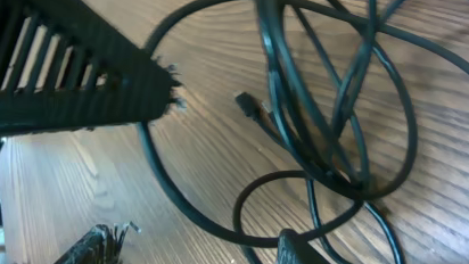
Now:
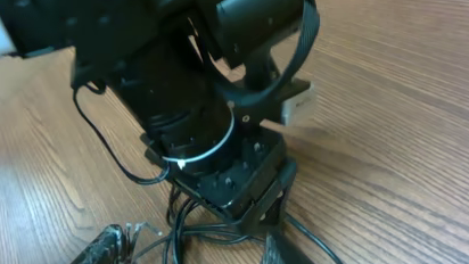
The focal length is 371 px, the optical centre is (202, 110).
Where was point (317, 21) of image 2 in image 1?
moved
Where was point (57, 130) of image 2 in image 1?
hidden
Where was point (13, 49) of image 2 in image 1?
moved
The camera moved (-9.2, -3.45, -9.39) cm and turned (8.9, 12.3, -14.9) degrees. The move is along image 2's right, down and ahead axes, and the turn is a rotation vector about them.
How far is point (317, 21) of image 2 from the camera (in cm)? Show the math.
In image 1: it moved, so can't triangulate
Estimated depth: about 20.7 cm
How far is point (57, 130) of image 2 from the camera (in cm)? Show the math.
In image 1: hidden, so can't triangulate
Estimated depth: about 67.4 cm
